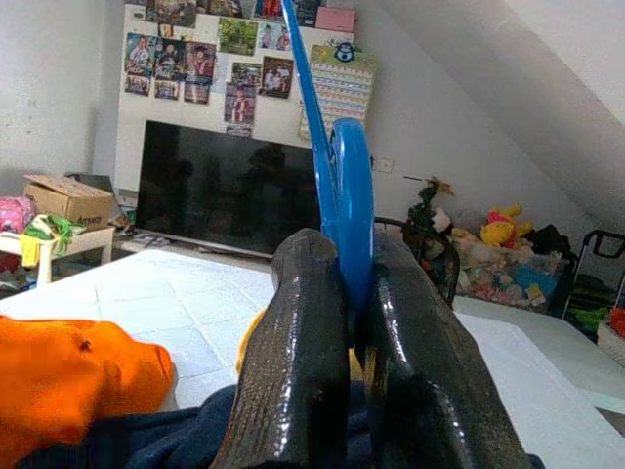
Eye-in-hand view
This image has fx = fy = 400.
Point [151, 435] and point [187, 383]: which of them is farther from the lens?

Point [187, 383] is the more distant one.

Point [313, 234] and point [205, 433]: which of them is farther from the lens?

Point [205, 433] is the more distant one.

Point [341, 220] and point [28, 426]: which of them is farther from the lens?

Point [28, 426] is the more distant one.

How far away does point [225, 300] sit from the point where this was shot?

That's 59.2 centimetres.

